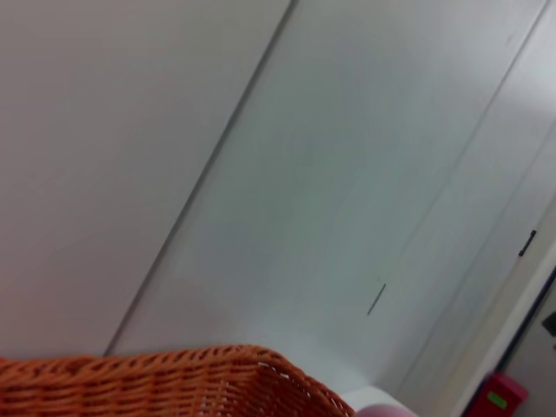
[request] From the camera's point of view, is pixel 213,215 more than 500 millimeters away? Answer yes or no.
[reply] No.
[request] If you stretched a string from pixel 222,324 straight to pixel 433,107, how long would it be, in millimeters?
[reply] They're about 281 millimeters apart.
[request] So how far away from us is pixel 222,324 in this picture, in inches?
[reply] 15.5 inches, roughly.
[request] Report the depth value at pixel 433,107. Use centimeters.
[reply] Depth: 49.8 centimeters.
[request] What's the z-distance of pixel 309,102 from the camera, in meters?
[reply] The depth is 0.347 meters.
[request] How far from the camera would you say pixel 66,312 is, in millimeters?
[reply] Somewhere near 272 millimeters.
